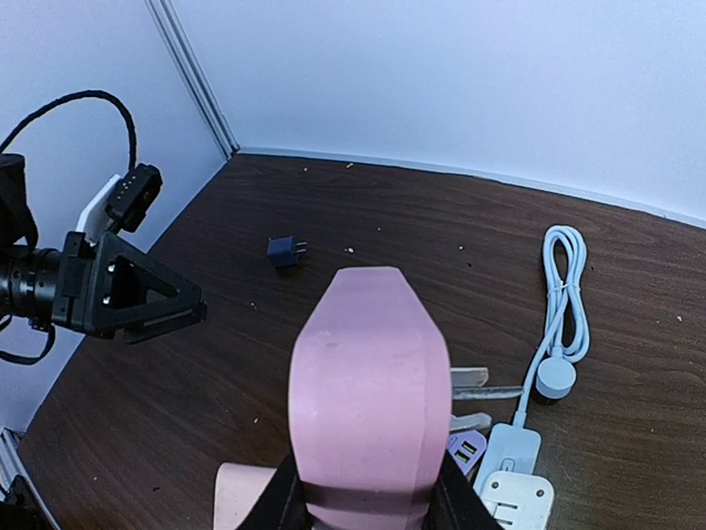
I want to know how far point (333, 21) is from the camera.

44.9 centimetres

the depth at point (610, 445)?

25.8 centimetres

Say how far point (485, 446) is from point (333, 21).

53.7 centimetres

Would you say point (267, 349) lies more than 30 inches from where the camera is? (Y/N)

N

